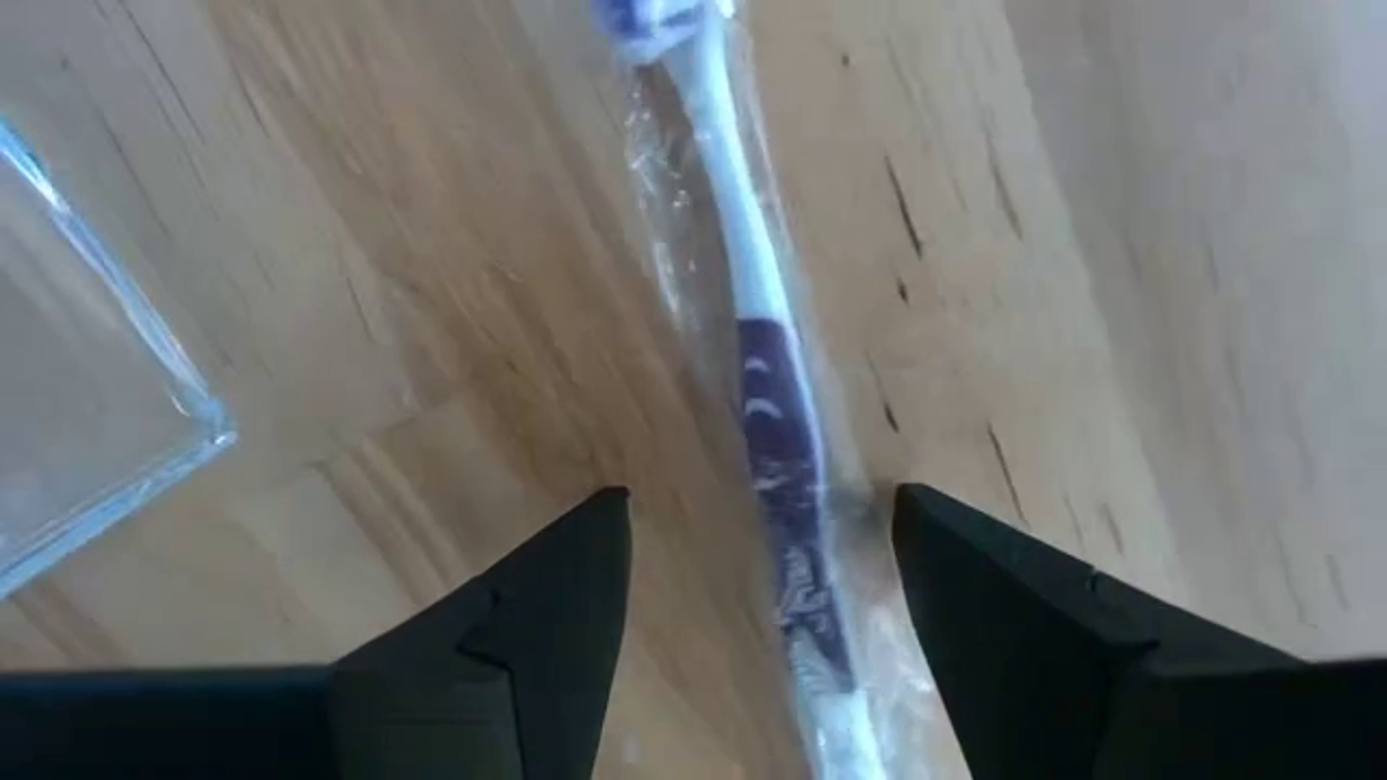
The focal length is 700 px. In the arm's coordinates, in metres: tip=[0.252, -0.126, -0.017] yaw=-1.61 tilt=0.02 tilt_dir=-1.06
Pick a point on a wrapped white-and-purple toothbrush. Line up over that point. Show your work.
Wrapped white-and-purple toothbrush: pixel (759, 391)
Going straight down, the gripper lands at: (775, 508)
Gap right in the picture ≈ -0.004 m
Gap up in the picture ≈ 0.020 m
Picture right, in the arm's axes = (cos(yaw), sin(yaw)) = (cos(-1.61), sin(-1.61)) = (-0.039, -0.999)
Picture up, in the arm's axes = (-sin(yaw), cos(yaw)) = (0.999, -0.039)
Move = gap right * picture right + gap up * picture up = -0.004 * (-0.039, -0.999) + 0.020 * (0.999, -0.039) = (0.020, 0.003) m
New position = tip + move = (0.252, -0.126) + (0.020, 0.003) = (0.272, -0.123) m
Length of the move = sqrt(0.020^2 + 0.003^2) = 0.02022 m
Lined up already (within 0.02 m)? 0.02022 >= 0.02, so no
